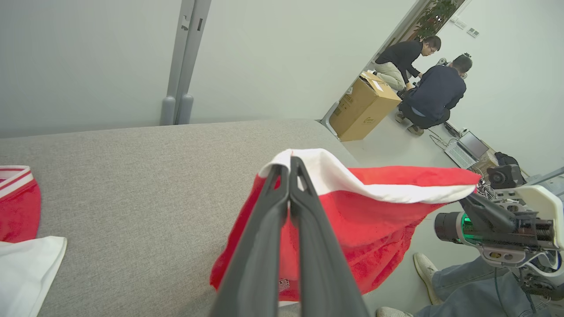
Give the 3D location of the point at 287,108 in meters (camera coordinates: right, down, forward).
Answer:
(0.037, -0.224, 1.103)

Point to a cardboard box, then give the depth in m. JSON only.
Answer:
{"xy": [365, 105], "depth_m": 1.265}

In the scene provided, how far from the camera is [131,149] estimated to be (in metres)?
0.371

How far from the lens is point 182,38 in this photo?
1.882ft

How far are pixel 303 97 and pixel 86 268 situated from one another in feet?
3.332

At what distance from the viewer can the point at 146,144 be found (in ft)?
1.292

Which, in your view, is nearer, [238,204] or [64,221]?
[64,221]

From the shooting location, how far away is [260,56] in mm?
765

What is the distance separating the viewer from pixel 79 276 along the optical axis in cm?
23.2

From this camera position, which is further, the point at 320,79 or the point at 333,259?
the point at 320,79

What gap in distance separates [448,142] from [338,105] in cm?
204.1

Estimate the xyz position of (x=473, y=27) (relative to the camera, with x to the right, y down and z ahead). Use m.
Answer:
(2.613, -1.691, 2.759)

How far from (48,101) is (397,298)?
1.292 m

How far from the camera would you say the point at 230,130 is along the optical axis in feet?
1.753

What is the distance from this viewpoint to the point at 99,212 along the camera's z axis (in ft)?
0.925

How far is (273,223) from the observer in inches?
2.74

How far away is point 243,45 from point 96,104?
455 mm

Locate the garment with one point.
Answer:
[374,207]

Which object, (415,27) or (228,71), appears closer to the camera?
(228,71)
